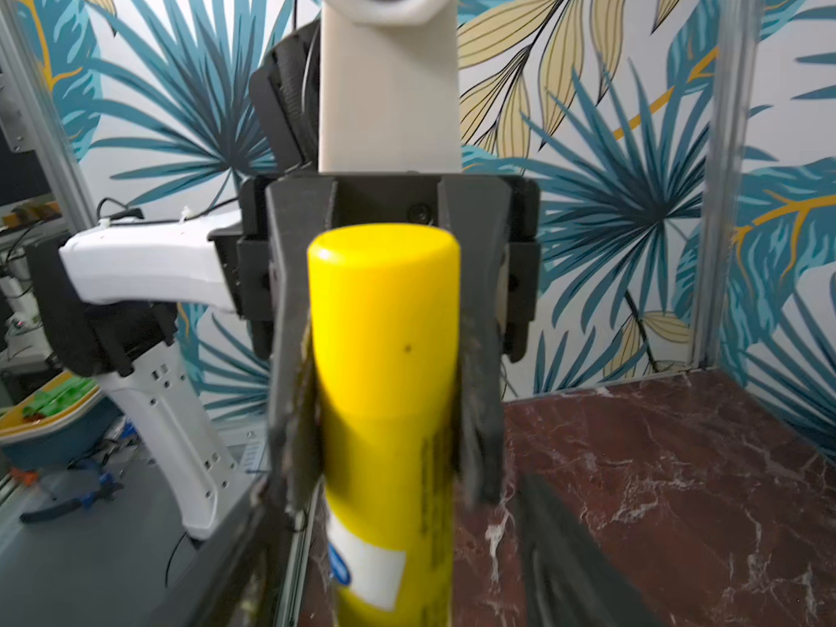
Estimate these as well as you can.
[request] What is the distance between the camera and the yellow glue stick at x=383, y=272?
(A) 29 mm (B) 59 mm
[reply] (B)
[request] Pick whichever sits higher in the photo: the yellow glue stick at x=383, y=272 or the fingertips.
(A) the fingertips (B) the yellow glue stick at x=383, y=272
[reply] (B)
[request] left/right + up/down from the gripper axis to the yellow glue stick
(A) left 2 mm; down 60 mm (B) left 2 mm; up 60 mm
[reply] (B)
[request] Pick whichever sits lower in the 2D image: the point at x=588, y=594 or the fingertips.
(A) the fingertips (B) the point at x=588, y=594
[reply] (B)
